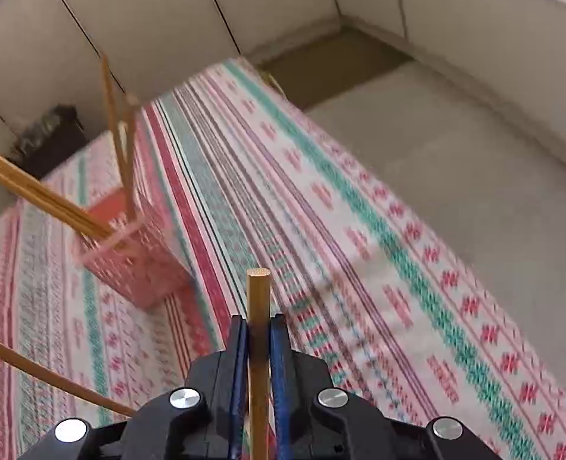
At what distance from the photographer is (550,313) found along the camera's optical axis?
49.8cm

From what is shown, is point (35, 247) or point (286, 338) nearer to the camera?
point (286, 338)

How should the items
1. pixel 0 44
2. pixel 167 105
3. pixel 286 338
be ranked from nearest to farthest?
pixel 286 338
pixel 167 105
pixel 0 44

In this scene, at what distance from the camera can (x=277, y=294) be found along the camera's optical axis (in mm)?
321

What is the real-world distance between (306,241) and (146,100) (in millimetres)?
1021

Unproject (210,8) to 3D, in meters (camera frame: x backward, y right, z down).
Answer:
(-0.998, -0.218, -0.708)

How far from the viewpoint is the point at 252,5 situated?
41.17 inches

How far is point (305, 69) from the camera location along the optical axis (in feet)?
3.749

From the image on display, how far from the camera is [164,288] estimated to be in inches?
13.69

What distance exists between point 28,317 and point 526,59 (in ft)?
3.158

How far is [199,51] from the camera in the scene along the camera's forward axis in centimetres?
109.1

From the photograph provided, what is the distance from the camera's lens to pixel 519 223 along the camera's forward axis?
2.005 feet

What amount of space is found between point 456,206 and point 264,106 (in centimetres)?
43.3

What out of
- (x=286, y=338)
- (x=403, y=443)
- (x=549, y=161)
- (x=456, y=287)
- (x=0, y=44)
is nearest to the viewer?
(x=403, y=443)

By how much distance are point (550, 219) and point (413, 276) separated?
1.721 feet

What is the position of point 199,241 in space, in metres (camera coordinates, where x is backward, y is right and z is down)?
(-0.391, -0.090, 0.012)

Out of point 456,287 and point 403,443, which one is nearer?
point 403,443

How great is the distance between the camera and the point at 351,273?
0.309m

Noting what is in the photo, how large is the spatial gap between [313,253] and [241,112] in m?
0.271

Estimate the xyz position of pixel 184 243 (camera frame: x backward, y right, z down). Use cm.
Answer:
(-39.6, -10.8, 1.5)

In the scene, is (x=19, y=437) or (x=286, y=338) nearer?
(x=286, y=338)

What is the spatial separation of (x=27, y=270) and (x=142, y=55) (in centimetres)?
83.7

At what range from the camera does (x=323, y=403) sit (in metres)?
0.076
